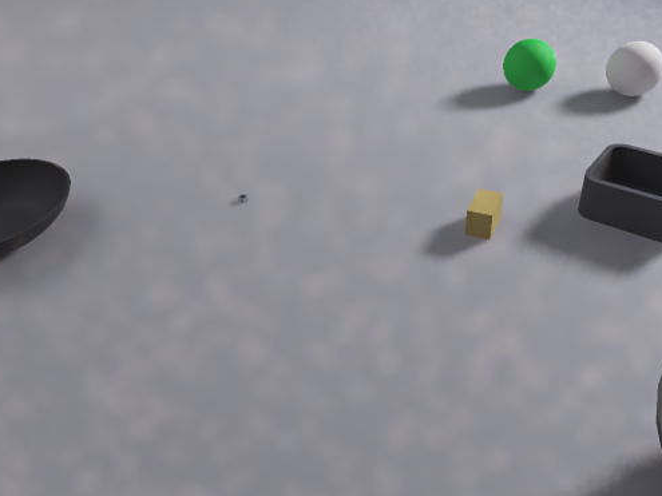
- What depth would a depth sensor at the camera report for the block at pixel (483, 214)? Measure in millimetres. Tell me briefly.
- The depth of the block at pixel (483, 214) is 592 mm.
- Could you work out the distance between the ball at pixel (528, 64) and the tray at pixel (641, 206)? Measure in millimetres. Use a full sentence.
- The segment joining the ball at pixel (528, 64) and the tray at pixel (641, 206) has a length of 302 mm.
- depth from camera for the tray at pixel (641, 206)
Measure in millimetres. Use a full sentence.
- Looking through the camera, the tray at pixel (641, 206) is about 579 mm away.
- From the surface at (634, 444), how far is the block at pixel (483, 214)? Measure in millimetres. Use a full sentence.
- Taking depth into account, the surface at (634, 444) and the block at pixel (483, 214) are 239 mm apart.
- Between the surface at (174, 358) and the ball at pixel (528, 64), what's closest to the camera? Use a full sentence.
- In the comparison between the surface at (174, 358) and the ball at pixel (528, 64), the closer to the camera is the surface at (174, 358).
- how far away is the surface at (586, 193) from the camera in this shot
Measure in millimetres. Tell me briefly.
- The surface at (586, 193) is at a depth of 609 mm.
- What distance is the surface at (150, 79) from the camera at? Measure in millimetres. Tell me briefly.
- The surface at (150, 79) sits 978 mm from the camera.
